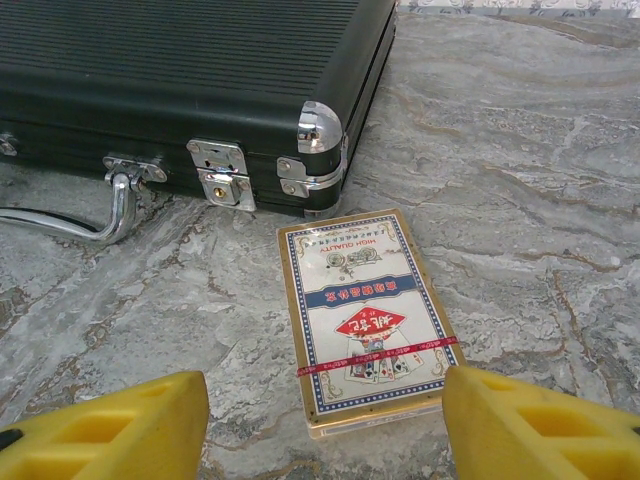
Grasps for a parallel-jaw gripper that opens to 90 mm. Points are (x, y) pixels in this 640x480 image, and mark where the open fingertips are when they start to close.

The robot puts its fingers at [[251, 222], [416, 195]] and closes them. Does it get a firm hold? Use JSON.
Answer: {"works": false, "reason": "misses"}

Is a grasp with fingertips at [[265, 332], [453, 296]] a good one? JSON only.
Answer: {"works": true}

